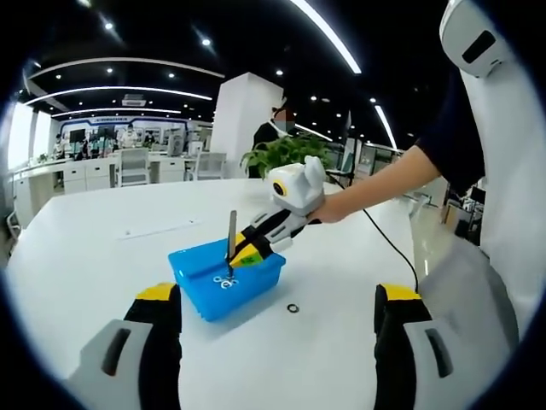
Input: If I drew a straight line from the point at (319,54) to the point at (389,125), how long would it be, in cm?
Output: ~311.1 centimetres
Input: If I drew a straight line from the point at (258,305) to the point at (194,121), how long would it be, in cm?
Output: ~621.0 centimetres
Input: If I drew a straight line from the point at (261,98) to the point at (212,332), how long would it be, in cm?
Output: ~374.4 centimetres
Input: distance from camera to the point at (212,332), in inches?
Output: ~7.1 inches
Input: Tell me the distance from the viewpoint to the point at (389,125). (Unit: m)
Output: ~4.007 metres
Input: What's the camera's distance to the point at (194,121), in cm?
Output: ~504.5 centimetres
